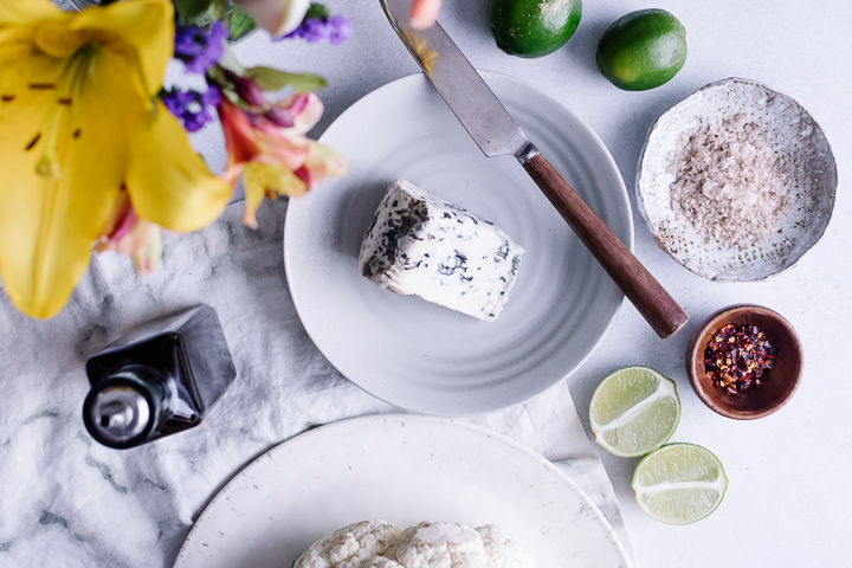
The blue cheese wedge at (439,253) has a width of 0.06 m.
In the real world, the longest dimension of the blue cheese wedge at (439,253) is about 0.09 m.
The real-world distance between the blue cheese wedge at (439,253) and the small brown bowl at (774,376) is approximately 0.24 m.
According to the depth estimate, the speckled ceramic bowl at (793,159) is 0.59 m from the camera.
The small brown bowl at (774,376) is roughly 0.07 m across.
